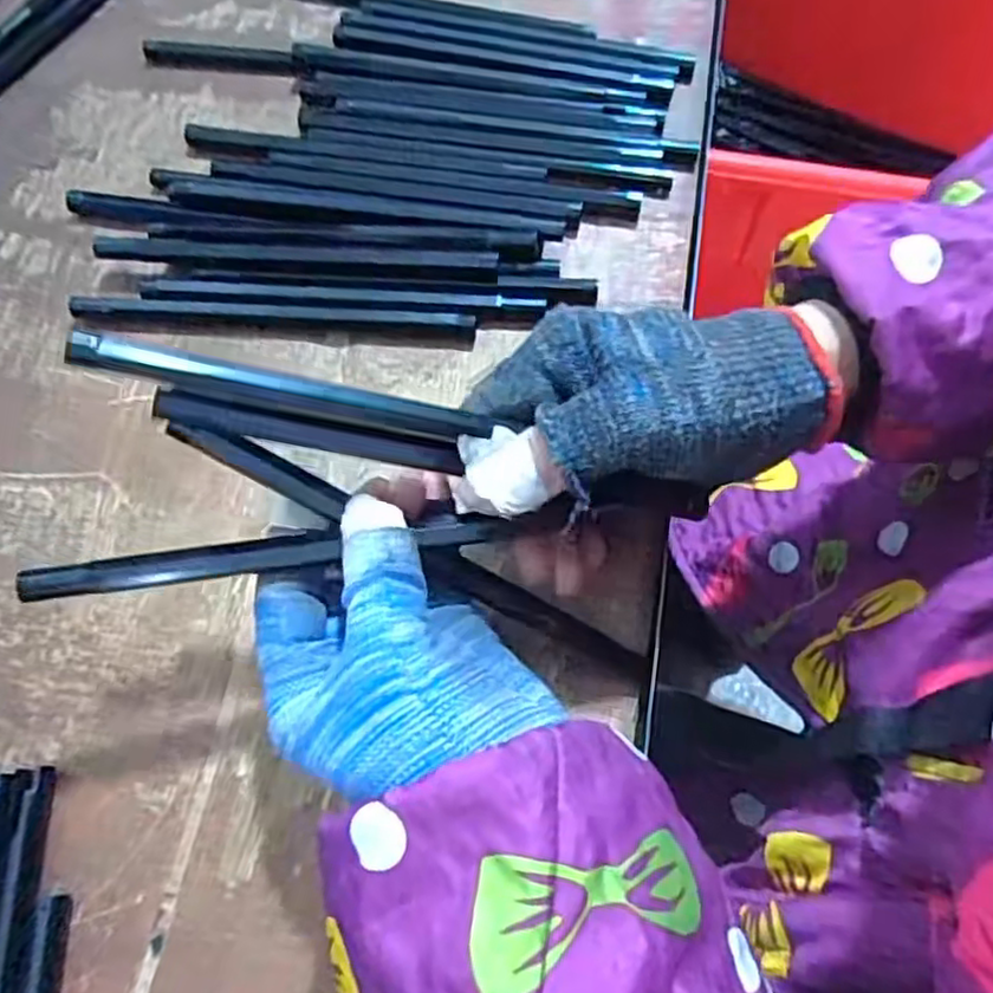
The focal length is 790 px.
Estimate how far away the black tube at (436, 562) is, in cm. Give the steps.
Edge pixels: (174, 422), (646, 675)
Physical span: about 18.7 cm
Apparent span = sqrt((646 - 174)^2 + (675 - 422)^2) = 536 px
Depth = focal length * physical span / apparent span = 790 * 18.7 / 536 = 27.6 cm
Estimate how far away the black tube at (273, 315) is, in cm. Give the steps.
Edge pixels: (69, 307), (476, 323)
Physical span: about 18.8 cm
Apparent span = sqrt((476 - 69)^2 + (323 - 307)^2) = 407 px
Depth = focal length * physical span / apparent span = 790 * 18.8 / 407 = 36.5 cm
